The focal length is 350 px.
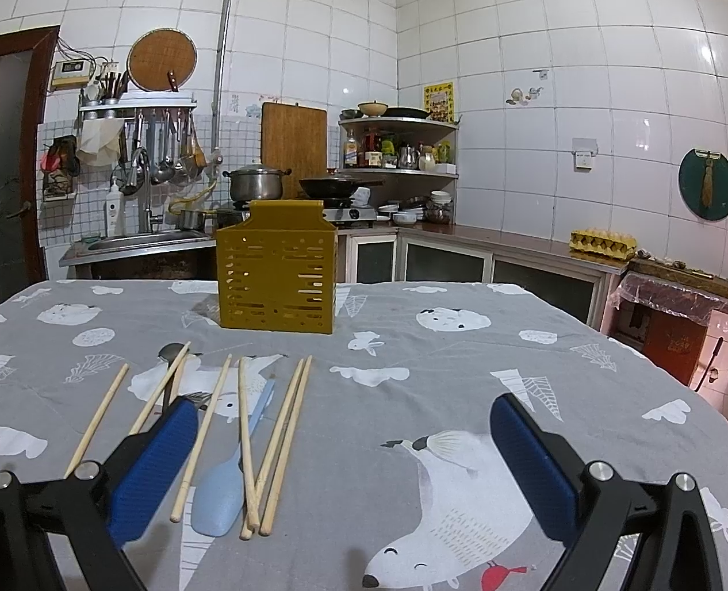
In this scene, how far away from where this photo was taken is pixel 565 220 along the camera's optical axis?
1.636 meters

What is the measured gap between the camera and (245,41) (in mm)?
1523

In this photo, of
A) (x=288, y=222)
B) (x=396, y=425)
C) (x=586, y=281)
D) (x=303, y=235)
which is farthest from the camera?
(x=586, y=281)

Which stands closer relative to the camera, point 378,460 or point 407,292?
point 378,460

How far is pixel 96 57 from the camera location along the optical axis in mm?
1038

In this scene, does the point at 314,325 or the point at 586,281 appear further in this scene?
the point at 586,281

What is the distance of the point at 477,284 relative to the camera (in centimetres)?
69.4

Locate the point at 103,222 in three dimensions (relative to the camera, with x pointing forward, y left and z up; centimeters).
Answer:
(132.9, 123.2, 35.0)

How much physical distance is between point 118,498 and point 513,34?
2379mm

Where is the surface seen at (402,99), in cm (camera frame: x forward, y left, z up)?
(230.6, -29.8, 142.8)

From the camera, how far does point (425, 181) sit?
2.235 m

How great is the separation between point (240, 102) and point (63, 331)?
66.32 inches

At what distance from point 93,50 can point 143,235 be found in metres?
1.030

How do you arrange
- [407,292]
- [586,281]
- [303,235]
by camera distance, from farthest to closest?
[586,281] → [407,292] → [303,235]

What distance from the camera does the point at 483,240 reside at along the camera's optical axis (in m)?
1.444

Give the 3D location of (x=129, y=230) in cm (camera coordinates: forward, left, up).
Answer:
(141.5, 112.5, 31.2)

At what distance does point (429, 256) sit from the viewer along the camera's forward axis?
1700 mm

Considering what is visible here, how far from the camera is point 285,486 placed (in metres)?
0.200

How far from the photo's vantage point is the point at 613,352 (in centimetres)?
38.8

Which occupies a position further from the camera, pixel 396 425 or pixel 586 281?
pixel 586 281

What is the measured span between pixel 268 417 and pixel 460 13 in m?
2.572

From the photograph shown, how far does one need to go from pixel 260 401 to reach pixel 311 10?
7.829 feet

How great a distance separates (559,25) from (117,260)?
95.86 inches
